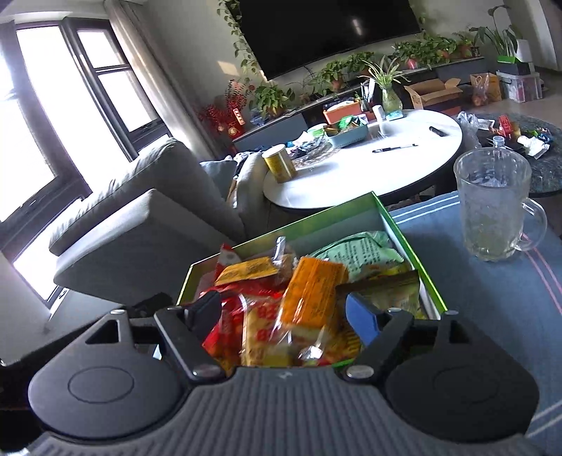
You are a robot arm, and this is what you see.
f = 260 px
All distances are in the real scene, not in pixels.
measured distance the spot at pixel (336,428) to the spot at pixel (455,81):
2.52 m.
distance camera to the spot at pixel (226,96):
2.14 m.
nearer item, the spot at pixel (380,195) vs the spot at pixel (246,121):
The spot at pixel (380,195).
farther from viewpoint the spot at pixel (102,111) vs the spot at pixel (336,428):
The spot at pixel (102,111).
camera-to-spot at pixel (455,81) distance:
1.60 m.
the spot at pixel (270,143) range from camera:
2.24 m.
